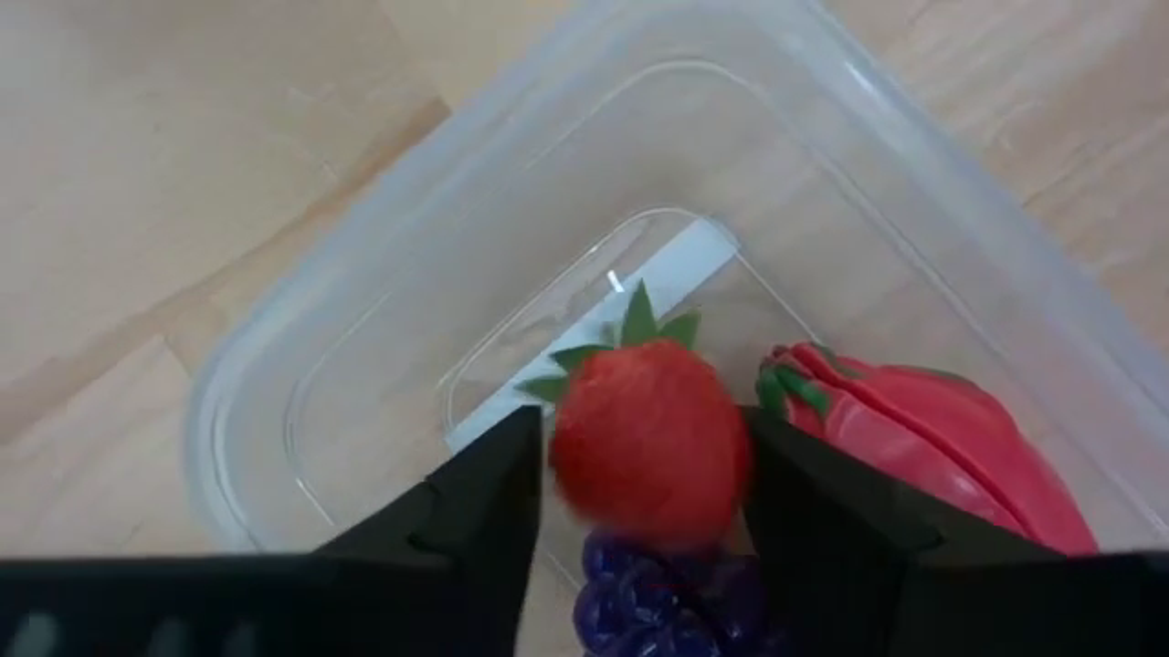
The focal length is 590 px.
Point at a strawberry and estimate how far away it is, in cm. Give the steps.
Location: (651, 444)
Edges: (554, 470), (726, 392)
Span in pixels = sqrt((726 - 554)**2 + (470 - 392)**2) = 189 px
Physical span ~ 2.8 cm
Depth = focal length * physical span / span in pixels = 590 * 2.8 / 189 = 8.7 cm
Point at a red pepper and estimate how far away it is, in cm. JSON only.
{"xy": [914, 438], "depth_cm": 10.0}
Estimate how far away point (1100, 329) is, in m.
0.131
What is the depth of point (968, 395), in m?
0.107
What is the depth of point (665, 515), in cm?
8.1
